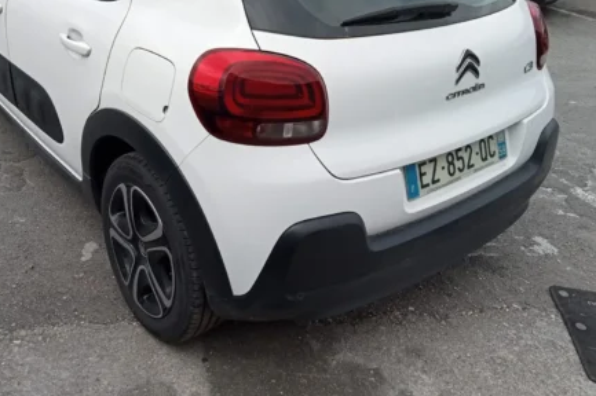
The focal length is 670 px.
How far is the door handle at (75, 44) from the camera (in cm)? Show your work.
Edge pixels: (59, 36), (91, 53)
Real size ≈ 12.0 cm
Size in the image = √((91 − 59)² + (53 − 36)²) = 36 px
Depth = focal length × real size ÷ size in the image = 670 × 12.0 ÷ 36 = 223.3 cm
